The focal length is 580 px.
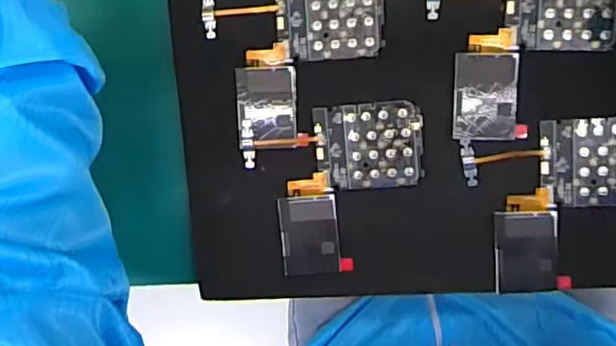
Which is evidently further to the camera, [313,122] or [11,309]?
[313,122]

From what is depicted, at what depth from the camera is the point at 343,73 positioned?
1.403 ft

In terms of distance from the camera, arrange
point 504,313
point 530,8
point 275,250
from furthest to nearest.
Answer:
point 504,313 → point 275,250 → point 530,8

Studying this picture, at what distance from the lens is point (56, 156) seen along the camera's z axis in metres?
0.363

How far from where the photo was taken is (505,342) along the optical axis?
0.478 m

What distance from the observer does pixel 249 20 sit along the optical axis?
1.419 ft

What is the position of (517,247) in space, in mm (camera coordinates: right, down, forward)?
(154, 55, 428)

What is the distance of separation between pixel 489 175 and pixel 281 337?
1.136 ft

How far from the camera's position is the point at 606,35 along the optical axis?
0.403m

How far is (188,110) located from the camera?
44.6 centimetres

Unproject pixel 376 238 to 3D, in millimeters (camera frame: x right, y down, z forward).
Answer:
(51, 49, 440)

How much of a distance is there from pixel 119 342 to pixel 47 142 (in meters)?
0.129

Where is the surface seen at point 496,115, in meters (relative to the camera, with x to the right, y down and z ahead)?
(0.135, -0.041, 0.417)

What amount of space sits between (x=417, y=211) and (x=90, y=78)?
24.5cm

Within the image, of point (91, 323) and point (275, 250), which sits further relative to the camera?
point (275, 250)

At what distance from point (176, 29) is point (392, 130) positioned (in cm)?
18.1

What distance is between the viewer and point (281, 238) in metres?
0.447

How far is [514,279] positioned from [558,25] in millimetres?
185

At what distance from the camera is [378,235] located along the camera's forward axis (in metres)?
0.439

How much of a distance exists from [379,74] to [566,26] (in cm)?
13.3

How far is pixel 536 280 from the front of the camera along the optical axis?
428 millimetres

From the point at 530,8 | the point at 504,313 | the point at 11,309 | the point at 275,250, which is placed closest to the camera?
the point at 11,309

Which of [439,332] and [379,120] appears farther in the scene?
[439,332]
